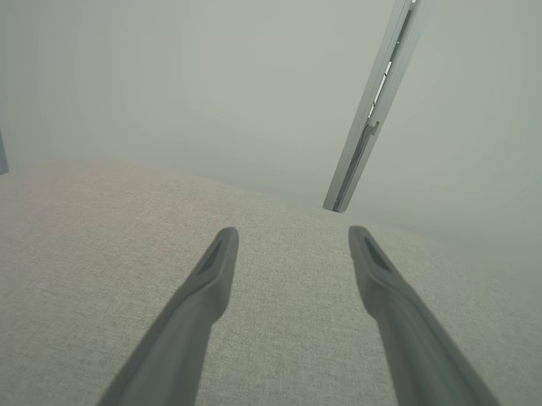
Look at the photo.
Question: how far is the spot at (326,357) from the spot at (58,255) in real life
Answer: approx. 238 mm

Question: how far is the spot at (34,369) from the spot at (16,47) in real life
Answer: approx. 807 mm

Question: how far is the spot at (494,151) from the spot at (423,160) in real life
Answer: approx. 168 mm

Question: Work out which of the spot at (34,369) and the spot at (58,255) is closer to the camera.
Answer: the spot at (34,369)

